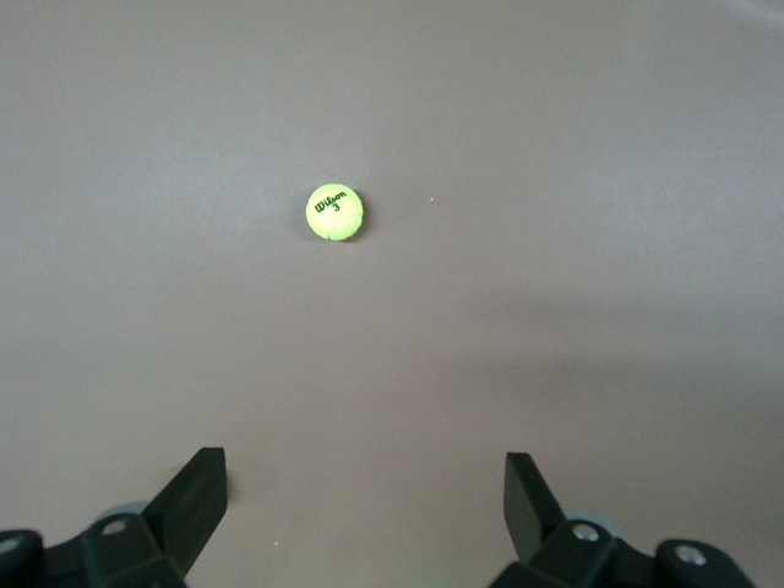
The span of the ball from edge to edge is 67 mm.
